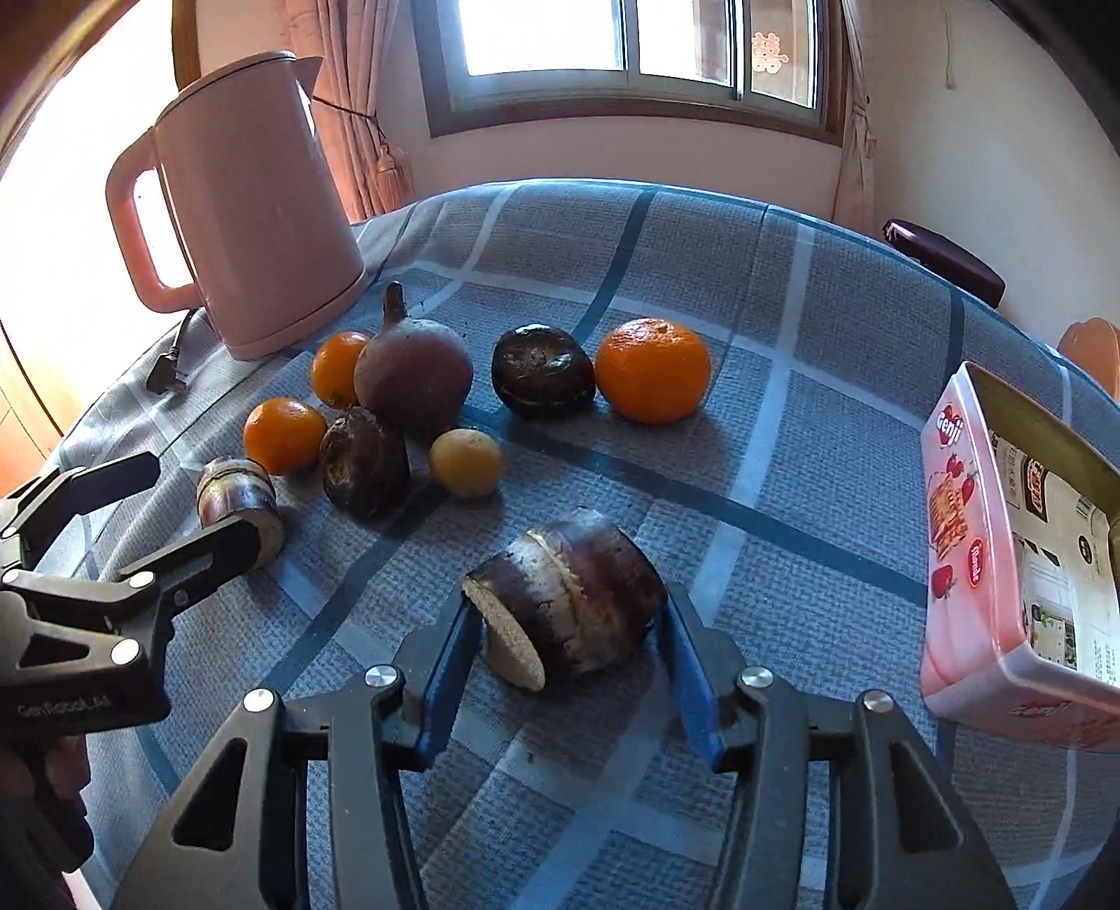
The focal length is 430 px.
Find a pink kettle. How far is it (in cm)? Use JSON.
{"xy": [258, 216], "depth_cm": 19.2}
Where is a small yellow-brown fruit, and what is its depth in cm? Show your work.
Location: (464, 459)
Edge pixels: (430, 463), (502, 463)
Apparent span = 502 - 430 = 72 px
True span ≈ 2.6 cm
Depth = focal length · true span / apparent span = 430 · 2.6 / 72 = 15.5 cm
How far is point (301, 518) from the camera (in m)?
0.15
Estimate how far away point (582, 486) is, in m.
0.16
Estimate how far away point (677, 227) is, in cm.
22.2
